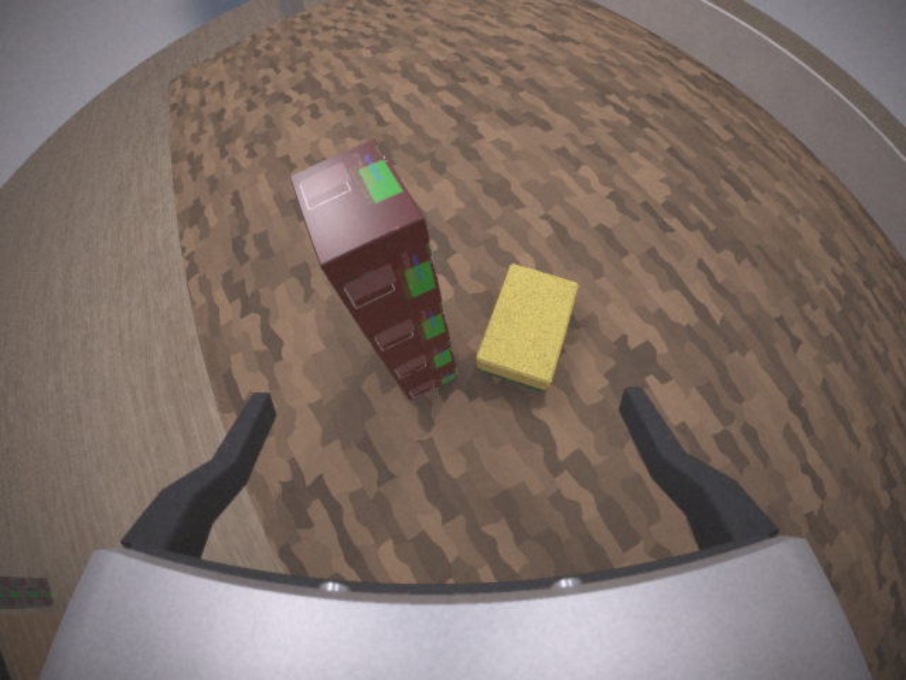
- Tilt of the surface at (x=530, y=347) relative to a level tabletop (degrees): 0
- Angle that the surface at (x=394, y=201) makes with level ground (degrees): 0
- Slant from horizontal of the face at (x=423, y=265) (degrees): 90
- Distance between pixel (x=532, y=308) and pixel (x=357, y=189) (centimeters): 21.5
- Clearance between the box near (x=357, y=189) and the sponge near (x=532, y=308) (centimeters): 1.8
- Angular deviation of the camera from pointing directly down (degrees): 23
